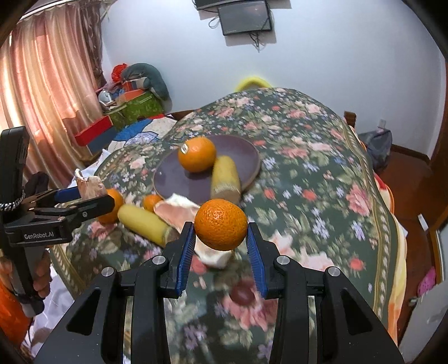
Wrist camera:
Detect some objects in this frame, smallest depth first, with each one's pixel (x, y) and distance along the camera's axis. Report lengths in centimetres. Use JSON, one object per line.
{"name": "dark red round fruit", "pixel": [241, 293], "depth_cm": 14.5}
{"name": "yellow-green cylindrical vegetable", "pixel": [226, 185], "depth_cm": 19.6}
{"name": "yellow-green cylindrical vegetable", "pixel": [144, 223], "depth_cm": 20.7}
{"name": "purple round plate", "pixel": [170, 177], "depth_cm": 30.9}
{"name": "red box", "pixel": [101, 125], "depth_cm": 94.3}
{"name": "green box", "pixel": [146, 105], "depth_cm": 147.2}

